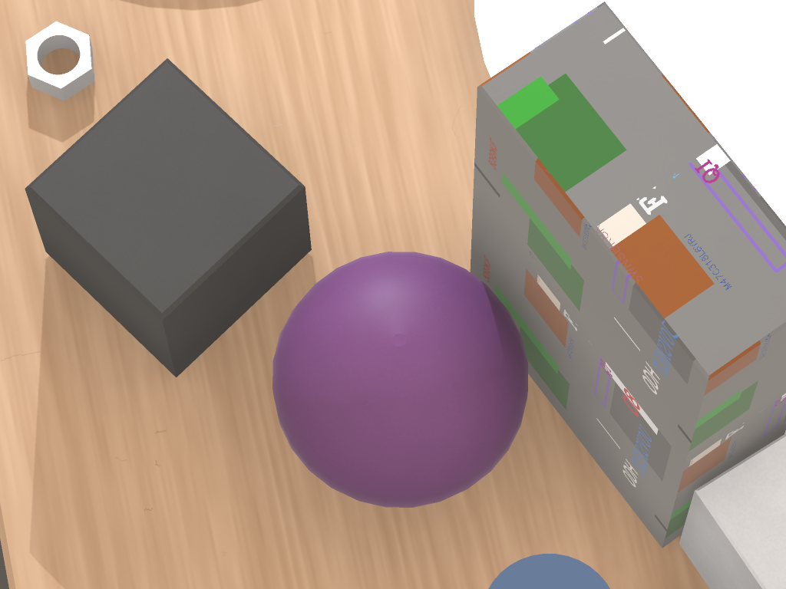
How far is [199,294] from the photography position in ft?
3.021

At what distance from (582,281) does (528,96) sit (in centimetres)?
5.5

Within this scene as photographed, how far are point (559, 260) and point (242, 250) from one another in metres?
0.113

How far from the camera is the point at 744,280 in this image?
0.797 m

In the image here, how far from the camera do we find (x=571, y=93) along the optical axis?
2.669 ft

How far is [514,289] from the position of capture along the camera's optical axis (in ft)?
2.993

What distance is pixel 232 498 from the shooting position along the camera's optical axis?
95.2 centimetres

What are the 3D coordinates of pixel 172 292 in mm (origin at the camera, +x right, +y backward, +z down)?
(-62, -913, -1)

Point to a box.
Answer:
(631, 265)

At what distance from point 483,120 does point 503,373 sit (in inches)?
3.85

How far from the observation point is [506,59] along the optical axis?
0.981 m

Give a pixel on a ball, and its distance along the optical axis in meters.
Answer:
(400, 380), 0.888 meters

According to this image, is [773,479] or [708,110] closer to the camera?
[773,479]

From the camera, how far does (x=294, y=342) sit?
90.6cm

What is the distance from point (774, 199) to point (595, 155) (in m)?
0.172

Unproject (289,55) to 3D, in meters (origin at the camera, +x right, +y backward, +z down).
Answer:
(-0.031, -0.996, -0.073)

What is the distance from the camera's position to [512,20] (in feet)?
3.233

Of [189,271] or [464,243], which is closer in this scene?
[189,271]
